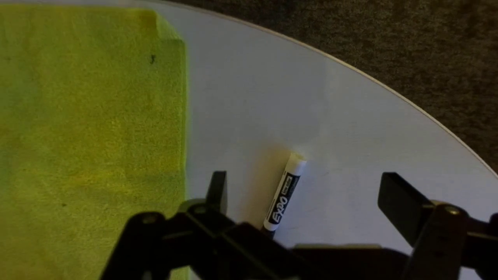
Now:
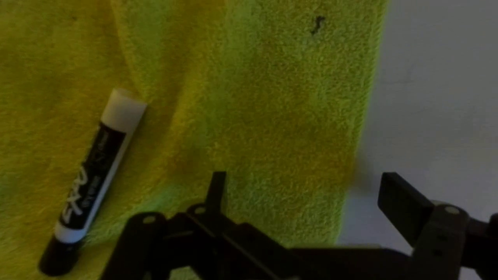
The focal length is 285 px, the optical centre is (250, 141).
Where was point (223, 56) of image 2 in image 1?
[110, 83]
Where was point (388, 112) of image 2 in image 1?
[202, 103]
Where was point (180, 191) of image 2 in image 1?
[105, 154]
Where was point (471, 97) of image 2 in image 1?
[242, 91]
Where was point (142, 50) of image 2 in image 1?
[69, 84]
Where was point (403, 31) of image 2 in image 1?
[198, 60]
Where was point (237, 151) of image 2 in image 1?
[128, 130]
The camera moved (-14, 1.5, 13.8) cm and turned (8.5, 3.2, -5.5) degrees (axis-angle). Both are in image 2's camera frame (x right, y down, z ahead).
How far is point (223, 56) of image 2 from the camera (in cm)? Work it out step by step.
In image 1: (110, 83)
Lens distortion: small
Corrected for the turn = (110, 83) rotated by (-8.5, -3.2, 5.5) degrees = (97, 111)
Disparity in x = 97 - 223 = -126 px
Pixels from centre = 97 - 250 = -153 px
Depth = (focal length * move right - pixels from centre * move ahead) / disparity = (285 * (-14) - (-153) * 13.8) / (-126) = (-3990 - (-2111.4)) / (-126) = -1878.6 / (-126) = 14.9 cm
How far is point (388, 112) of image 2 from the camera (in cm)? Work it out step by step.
In image 1: (202, 103)
Lens distortion: small
Corrected for the turn = (202, 103) rotated by (-8.5, -3.2, 5.5) degrees = (188, 140)
Disparity in x = 188 - 388 = -200 px
Pixels from centre = 188 - 250 = -62 px
Depth = (focal length * move right - pixels from centre * move ahead) / disparity = (285 * (-14) - (-62) * 13.8) / (-200) = (-3990 - (-855.6)) / (-200) = -3134.4 / (-200) = 15.7 cm
